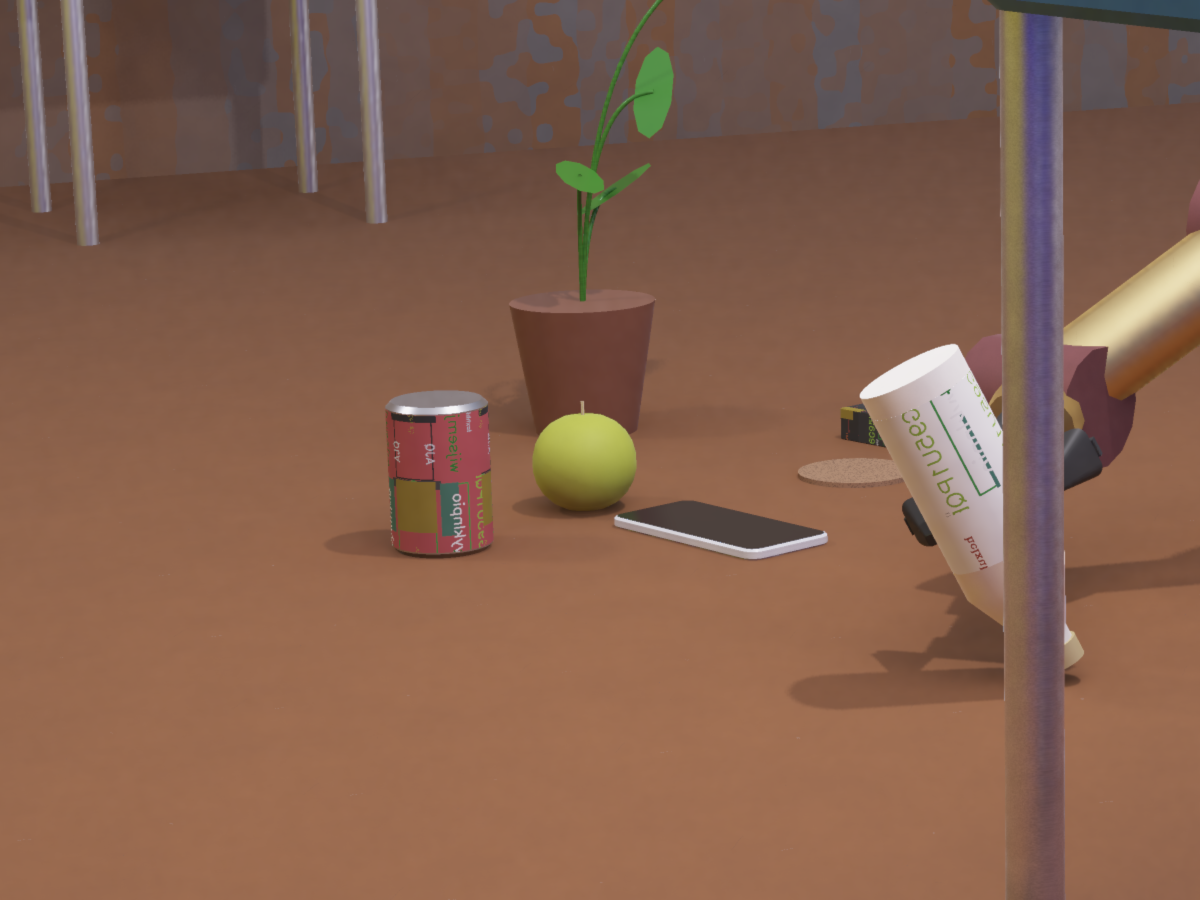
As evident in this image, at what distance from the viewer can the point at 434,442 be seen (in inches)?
85.86

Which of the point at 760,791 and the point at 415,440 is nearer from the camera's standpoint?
the point at 760,791

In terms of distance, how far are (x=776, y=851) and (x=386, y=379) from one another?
1401 millimetres

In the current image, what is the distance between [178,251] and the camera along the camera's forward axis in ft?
12.535

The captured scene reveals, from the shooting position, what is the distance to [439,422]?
7.146 feet

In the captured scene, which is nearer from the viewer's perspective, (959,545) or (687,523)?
(959,545)

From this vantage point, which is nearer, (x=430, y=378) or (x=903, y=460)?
(x=903, y=460)

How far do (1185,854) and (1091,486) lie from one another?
842mm

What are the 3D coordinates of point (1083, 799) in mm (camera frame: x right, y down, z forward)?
(256, 185, 1628)

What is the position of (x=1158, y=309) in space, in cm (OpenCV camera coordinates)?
(36.3, -9.1, 199.9)

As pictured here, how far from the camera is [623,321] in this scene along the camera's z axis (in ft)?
8.427

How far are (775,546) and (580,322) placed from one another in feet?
1.462

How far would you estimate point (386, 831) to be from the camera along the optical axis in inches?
63.60

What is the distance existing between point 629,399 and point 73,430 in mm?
504

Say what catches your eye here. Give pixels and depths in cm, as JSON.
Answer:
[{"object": "bottle", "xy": [951, 468], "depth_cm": 179.2}, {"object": "can", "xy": [439, 474], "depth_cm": 218.6}]

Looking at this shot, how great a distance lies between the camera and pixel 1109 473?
7.878 ft

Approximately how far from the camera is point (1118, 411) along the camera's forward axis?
79.40 inches

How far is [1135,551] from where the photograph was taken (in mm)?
2153
